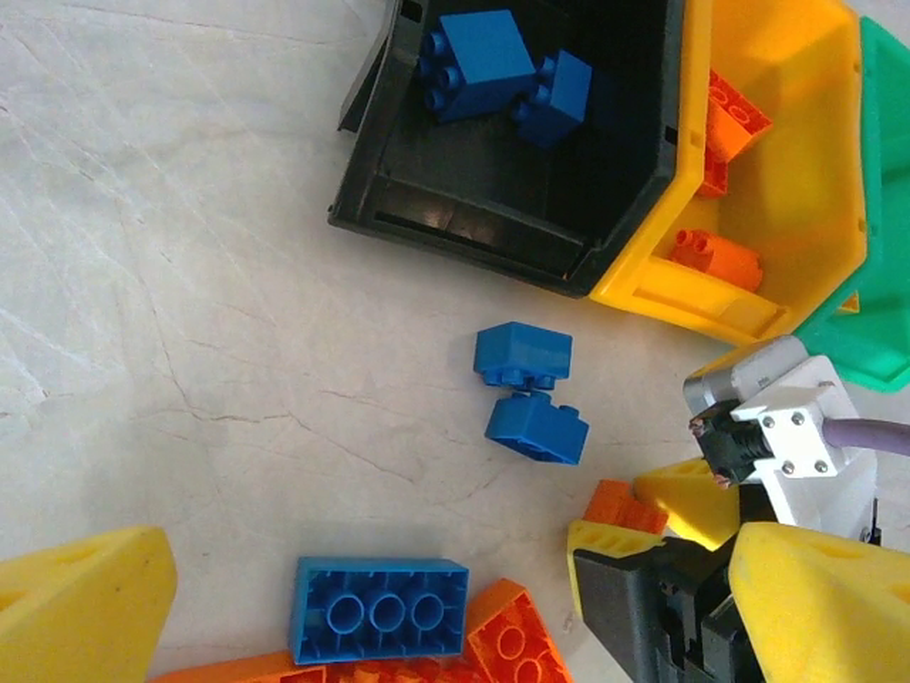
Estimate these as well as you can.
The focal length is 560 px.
The axial distance from the jaws to the yellow-orange rectangular plastic bin near column 811, row 128 is 24.6 cm.
The distance separating the black rectangular plastic bin near column 469, row 242 from the fingertips is 15.6 cm.
Laterally, the yellow-orange rectangular plastic bin near column 811, row 128 lies away from the gripper tips by 19.4 cm right.
The gripper's vertical error to the yellow-orange rectangular plastic bin near column 811, row 128, expressed in its own frame, is 4.6 cm up.
